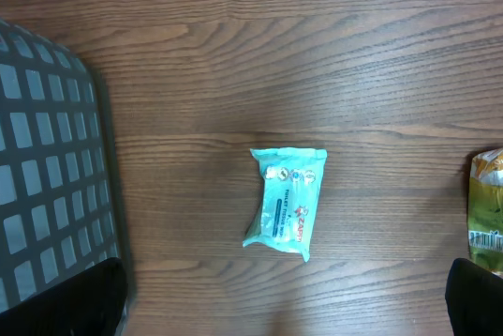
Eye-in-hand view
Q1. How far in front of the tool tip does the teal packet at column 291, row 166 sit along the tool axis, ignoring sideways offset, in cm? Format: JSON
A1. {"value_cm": 23.8}

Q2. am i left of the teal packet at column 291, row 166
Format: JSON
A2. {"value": true}

